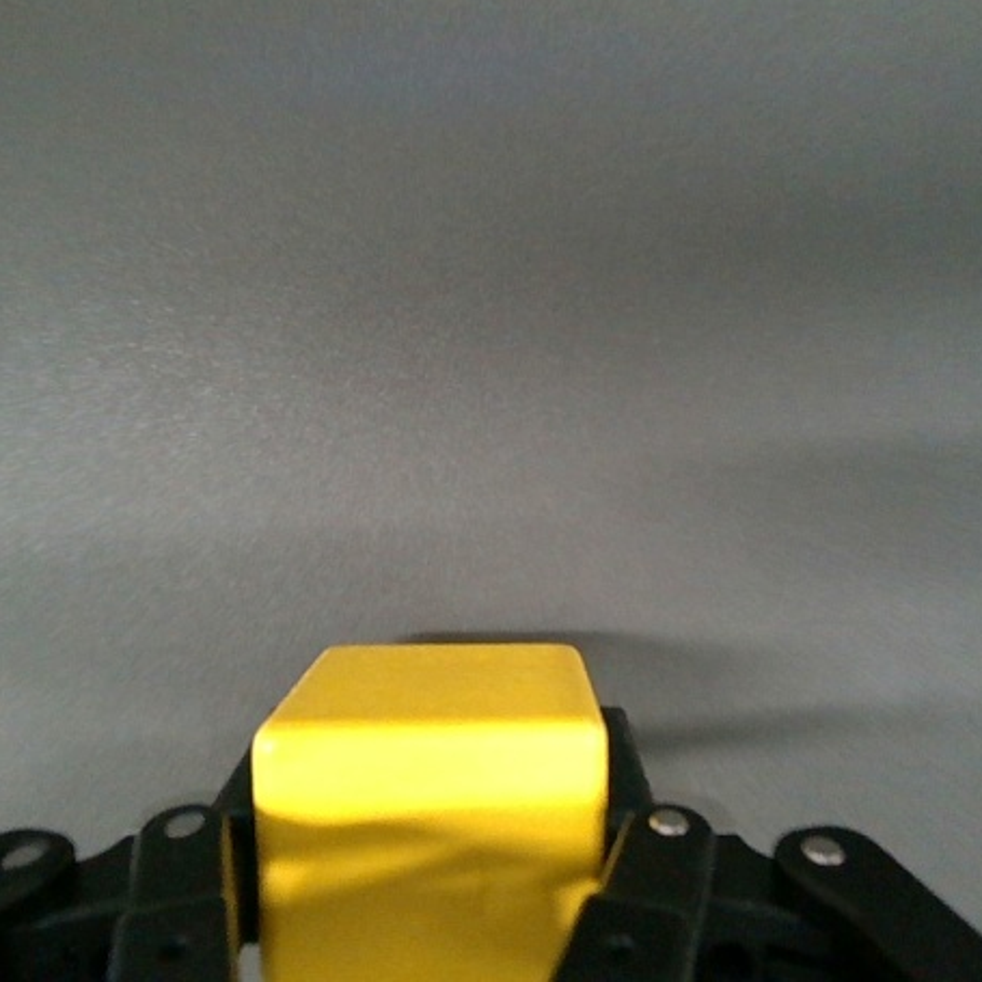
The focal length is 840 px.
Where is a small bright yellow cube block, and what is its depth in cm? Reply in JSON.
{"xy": [432, 810], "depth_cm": 11.5}
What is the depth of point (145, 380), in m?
0.183
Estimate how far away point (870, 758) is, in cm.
17.9
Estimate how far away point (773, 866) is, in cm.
11.0
